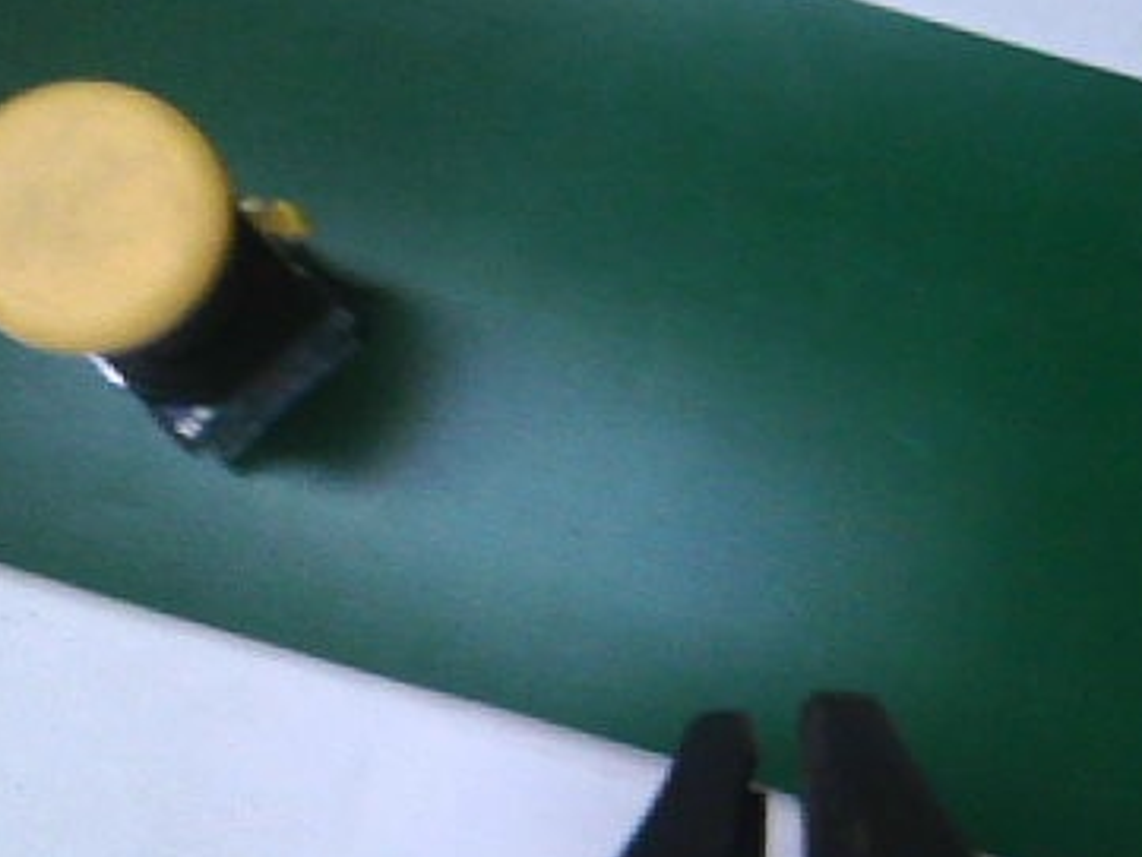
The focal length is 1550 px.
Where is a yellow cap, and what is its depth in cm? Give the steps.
Location: (83, 216)
Opposite edges: (85, 80), (85, 352)
Size in the image = 352 − 80 = 272 px
Actual size ≈ 3.7 cm
Distance from the camera = focal length × actual size ÷ size in the image = 1550 × 3.7 ÷ 272 = 21.1 cm
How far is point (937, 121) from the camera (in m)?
0.299
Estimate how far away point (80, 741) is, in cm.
33.8
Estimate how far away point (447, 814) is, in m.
0.338
